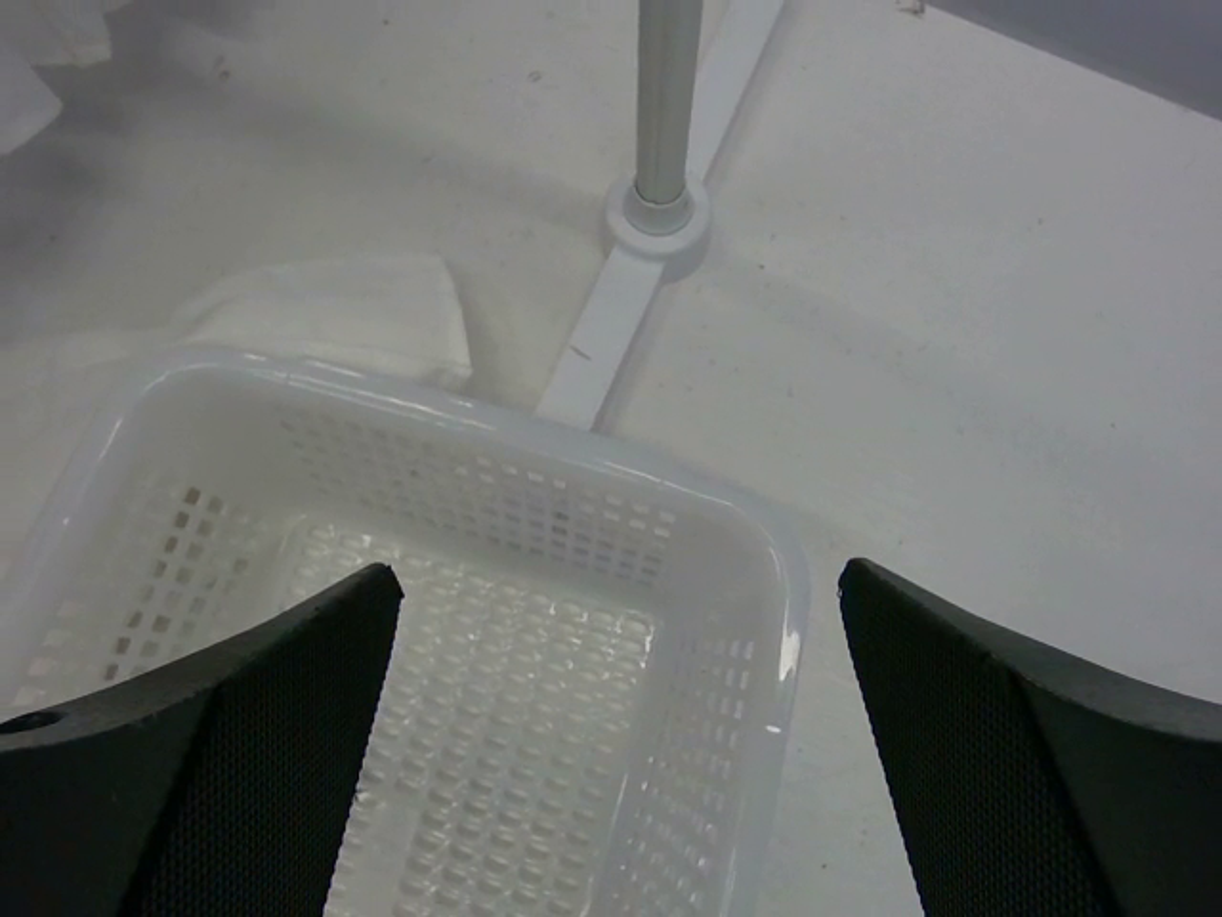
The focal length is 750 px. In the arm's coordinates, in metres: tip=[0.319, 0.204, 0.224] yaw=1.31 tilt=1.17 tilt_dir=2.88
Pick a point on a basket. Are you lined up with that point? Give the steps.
Basket: pixel (575, 753)
Spot straight below the gripper: (617, 637)
Offset right in the picture ≈ -0.019 m
Offset up in the picture ≈ -0.052 m
Picture right, in the arm's axes = (cos(yaw), sin(yaw)) = (cos(1.31), sin(1.31)) = (0.258, 0.966)
Picture up, in the arm's axes = (-sin(yaw), cos(yaw)) = (-0.966, 0.258)
Move = offset right × picture right + offset up × picture up = -0.019 × (0.258, 0.966) + (-0.052) × (-0.966, 0.258) = (0.045, -0.032) m
Goal = tip + move = (0.319, 0.204) + (0.045, -0.032) = (0.364, 0.172) m
Distance to move = √(0.045² + (-0.032)²) = 0.055 m
Lined up (within 0.02 m)? 0.055 ≥ 0.02, so no
